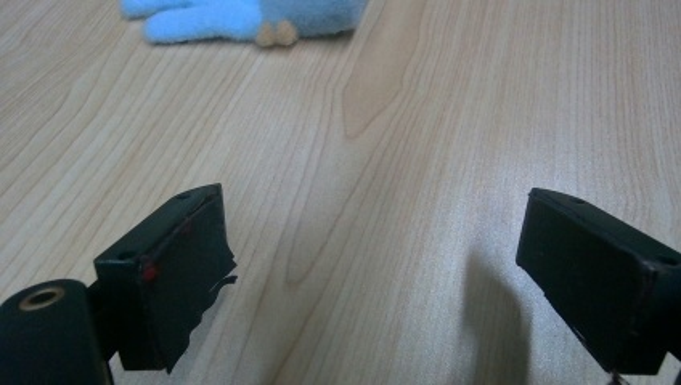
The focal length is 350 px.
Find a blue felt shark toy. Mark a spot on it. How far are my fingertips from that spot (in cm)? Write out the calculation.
Where the fingertips would meet: pixel (370, 215), depth ≈ 11.4 cm
Blue felt shark toy: pixel (265, 21), depth ≈ 15.5 cm
Ahead = object depth - fingertip depth = 15.5 - 11.4 = 4.1 cm
Right of the fingertips ≈ -4.3 cm
Down from the fingertips ≈ -8.4 cm
Straight-line distance = √(ahead² + right² + down²) = √(4.1² + (-4.3)² + (-8.4)²) = 10.3 cm
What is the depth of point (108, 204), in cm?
12.7
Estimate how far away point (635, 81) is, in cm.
14.0
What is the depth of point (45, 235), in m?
0.12
